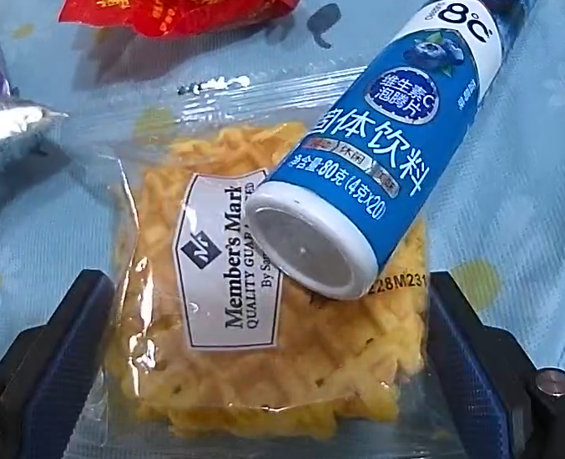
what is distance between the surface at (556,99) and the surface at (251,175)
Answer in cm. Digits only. 9.8
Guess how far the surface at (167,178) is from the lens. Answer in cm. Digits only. 11.8
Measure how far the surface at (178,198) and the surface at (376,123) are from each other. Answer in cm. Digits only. 4.5
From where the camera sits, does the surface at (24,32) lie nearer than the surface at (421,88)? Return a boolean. false
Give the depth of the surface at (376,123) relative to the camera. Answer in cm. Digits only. 9.9
